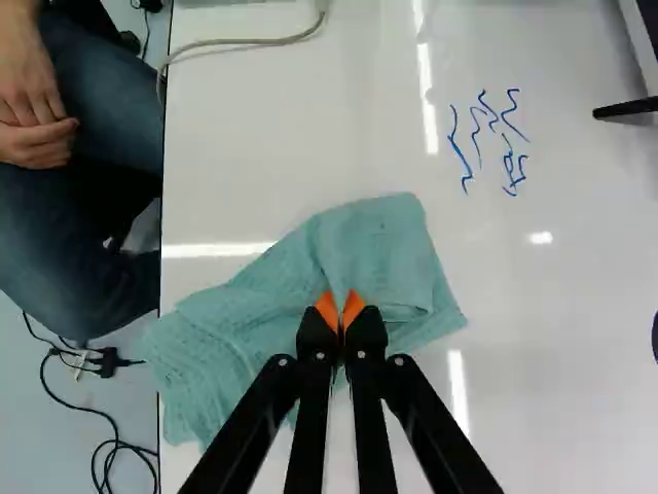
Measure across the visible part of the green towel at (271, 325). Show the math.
Real span ≈ 24.5 cm
Opposite edges: (156, 380), (433, 250)
Span in pixels = √((433 − 156)² + (380 − 250)²) = 306 px
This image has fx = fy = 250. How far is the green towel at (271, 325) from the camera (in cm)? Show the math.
Distance from the camera = focal length × real span ÷ span in pixels = 250 × 24.5 ÷ 306 = 20.0 cm
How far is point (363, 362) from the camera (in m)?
0.124
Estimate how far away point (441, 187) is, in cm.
23.7
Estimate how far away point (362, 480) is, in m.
0.078
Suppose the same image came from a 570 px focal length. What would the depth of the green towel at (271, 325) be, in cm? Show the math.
Distance from the camera = focal length × real span ÷ span in pixels = 570 × 24.5 ÷ 306 = 45.6 cm
